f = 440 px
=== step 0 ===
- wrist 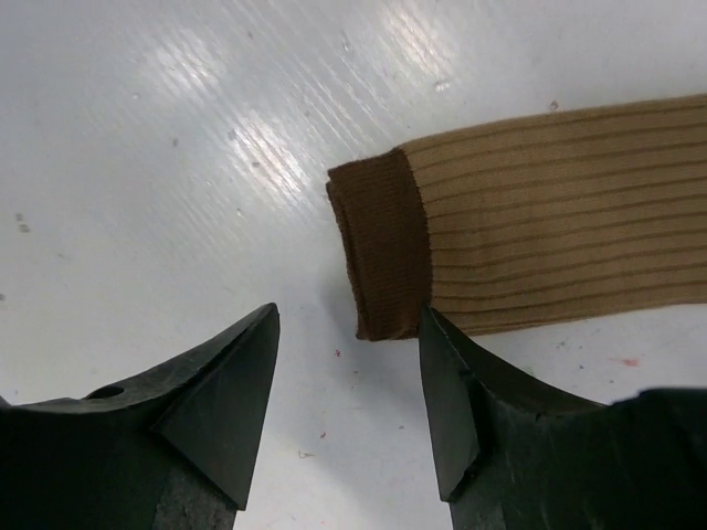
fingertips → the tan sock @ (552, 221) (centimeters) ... 8.0
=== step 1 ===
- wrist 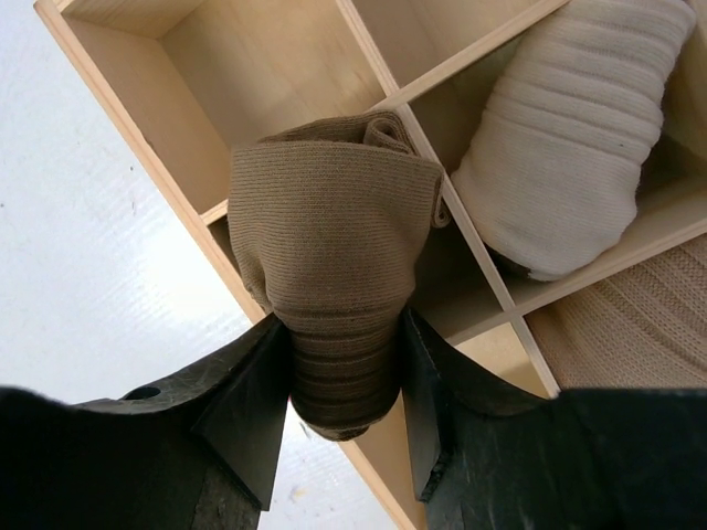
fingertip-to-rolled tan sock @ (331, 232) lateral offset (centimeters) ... 0.2 left
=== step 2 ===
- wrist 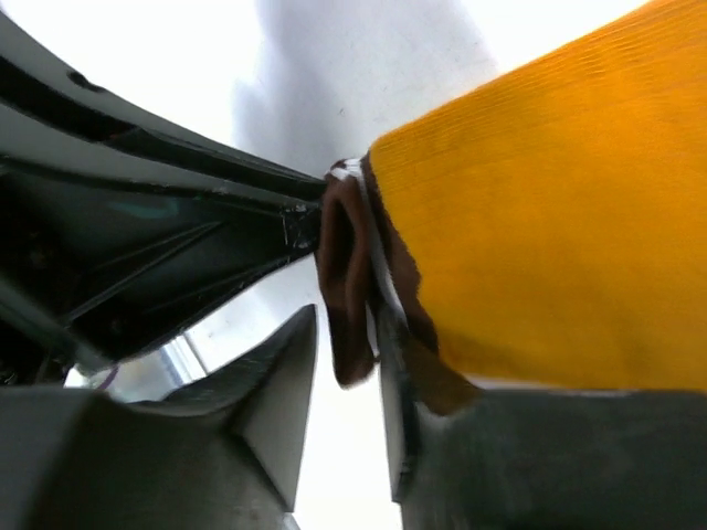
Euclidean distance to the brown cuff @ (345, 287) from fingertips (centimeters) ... 1.4
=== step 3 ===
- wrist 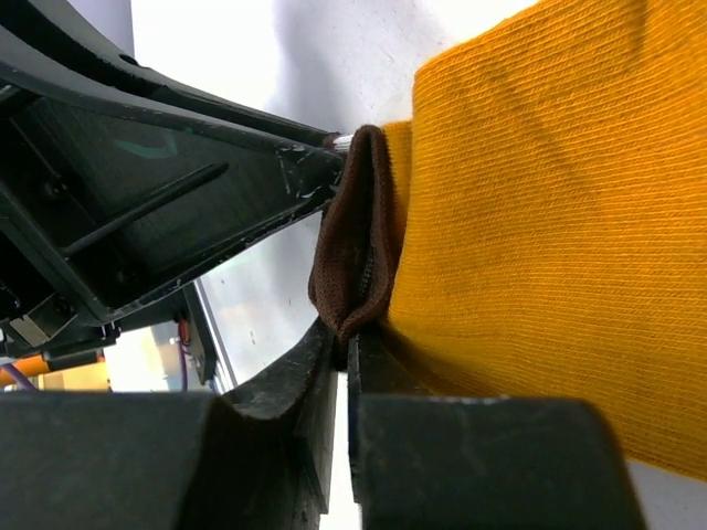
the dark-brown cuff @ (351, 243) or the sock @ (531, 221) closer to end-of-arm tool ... dark-brown cuff
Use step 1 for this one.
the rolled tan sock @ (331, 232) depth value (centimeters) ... 10.7
